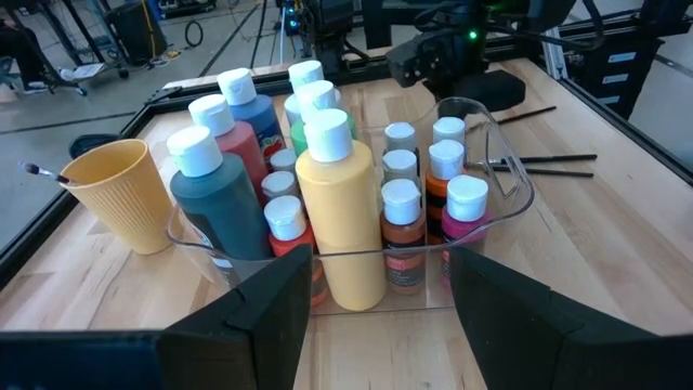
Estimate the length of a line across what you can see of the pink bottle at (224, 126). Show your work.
Physical span ~ 7.4 cm
Endpoints: (201, 97), (264, 175)
Span in the image = sqrt((264 - 201)**2 + (175 - 97)**2) = 100 px
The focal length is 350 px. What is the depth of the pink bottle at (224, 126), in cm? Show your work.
Depth = focal length * physical span / span in the image = 350 * 7.4 / 100 = 25.9 cm
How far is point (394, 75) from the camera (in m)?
0.40
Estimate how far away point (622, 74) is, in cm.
67.0
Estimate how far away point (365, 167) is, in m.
0.21
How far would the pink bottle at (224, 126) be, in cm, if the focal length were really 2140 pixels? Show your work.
Depth = focal length * physical span / span in the image = 2140 * 7.4 / 100 = 158.4 cm
